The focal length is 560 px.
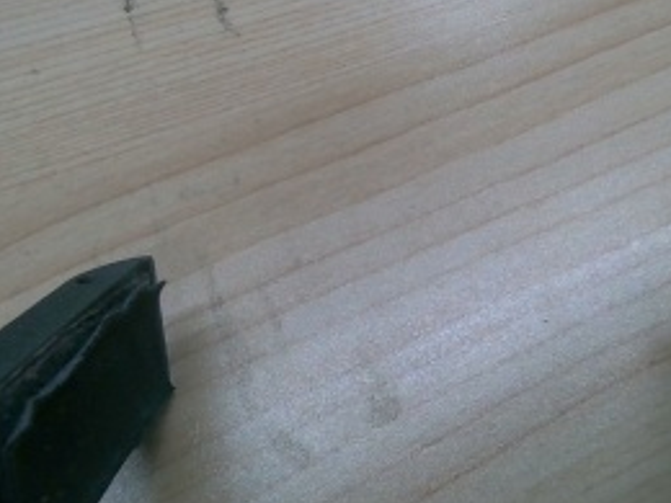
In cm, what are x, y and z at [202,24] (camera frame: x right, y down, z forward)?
(-3.2, -5.5, 13.7)

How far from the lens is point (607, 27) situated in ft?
0.423

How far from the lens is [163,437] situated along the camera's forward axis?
0.313 feet

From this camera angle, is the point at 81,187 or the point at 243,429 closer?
the point at 243,429

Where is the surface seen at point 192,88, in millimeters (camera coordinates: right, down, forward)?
(-32, -37, 128)

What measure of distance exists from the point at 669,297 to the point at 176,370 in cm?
9.0

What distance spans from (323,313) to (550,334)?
41 millimetres

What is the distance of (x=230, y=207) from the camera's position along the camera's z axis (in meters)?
0.114

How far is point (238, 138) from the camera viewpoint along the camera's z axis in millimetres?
121

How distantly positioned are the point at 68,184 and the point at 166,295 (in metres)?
0.035

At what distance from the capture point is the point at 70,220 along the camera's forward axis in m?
0.115

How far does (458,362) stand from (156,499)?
5.4 cm

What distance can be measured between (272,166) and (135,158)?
0.029m

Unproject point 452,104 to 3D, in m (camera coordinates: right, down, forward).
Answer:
(0.026, -0.032, 0.121)

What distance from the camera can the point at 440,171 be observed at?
0.114m

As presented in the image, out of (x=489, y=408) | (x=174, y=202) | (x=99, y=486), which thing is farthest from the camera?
(x=174, y=202)

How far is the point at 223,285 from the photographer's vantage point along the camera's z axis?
0.106 meters

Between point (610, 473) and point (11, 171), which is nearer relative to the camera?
point (610, 473)

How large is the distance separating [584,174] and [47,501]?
0.105m

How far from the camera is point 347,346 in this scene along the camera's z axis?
0.099 meters

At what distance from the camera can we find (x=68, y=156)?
0.122 m

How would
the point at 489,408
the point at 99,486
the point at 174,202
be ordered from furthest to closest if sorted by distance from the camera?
the point at 174,202 > the point at 489,408 > the point at 99,486

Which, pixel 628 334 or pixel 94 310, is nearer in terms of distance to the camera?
pixel 94 310
